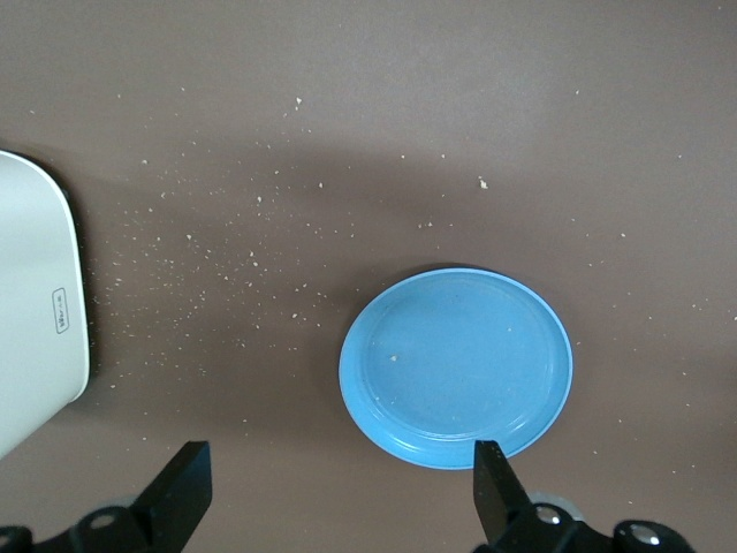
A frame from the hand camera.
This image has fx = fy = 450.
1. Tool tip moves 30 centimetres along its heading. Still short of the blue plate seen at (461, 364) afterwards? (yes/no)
No.
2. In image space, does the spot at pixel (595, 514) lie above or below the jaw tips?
Below.
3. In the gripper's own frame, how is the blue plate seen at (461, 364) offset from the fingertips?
Right: 8.9 centimetres, then down: 3.2 centimetres, then forward: 23.2 centimetres.
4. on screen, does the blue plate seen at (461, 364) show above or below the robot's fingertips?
Above.
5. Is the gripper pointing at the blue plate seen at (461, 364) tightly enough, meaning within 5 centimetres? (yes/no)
No.
